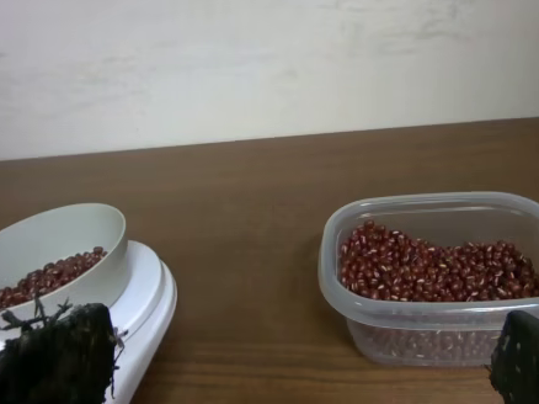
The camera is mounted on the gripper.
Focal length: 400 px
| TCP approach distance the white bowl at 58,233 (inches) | 8.5 |
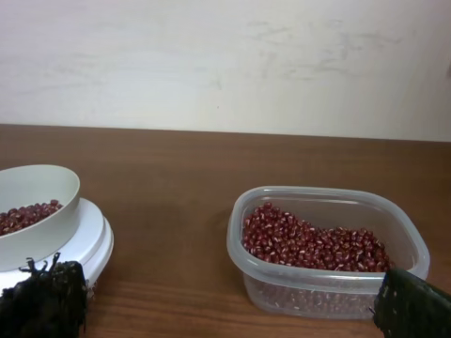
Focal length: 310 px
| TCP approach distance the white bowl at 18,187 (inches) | 8.4 |
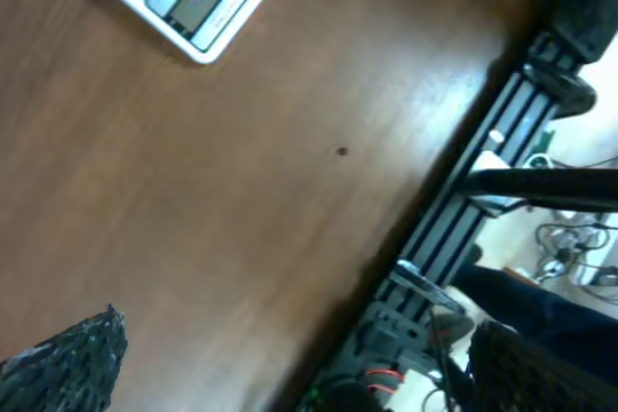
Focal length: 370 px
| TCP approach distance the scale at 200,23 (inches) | 9.8 |
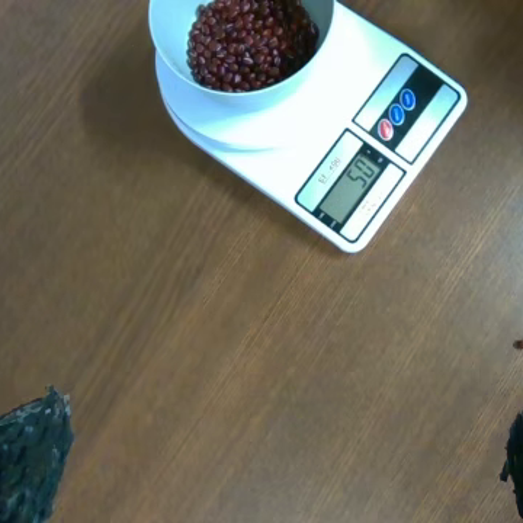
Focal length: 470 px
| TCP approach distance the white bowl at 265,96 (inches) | 9.7 |
